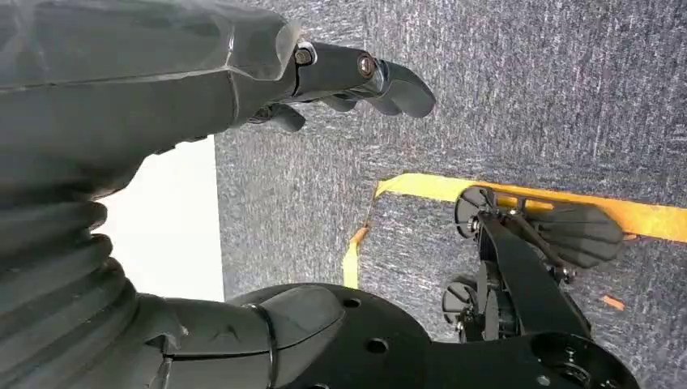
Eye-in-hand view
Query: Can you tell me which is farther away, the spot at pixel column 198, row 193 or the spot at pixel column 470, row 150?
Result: The spot at pixel column 198, row 193
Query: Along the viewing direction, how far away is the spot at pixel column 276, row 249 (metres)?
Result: 0.973 metres
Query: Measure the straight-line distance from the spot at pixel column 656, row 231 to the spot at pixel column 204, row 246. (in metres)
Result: 1.109 metres
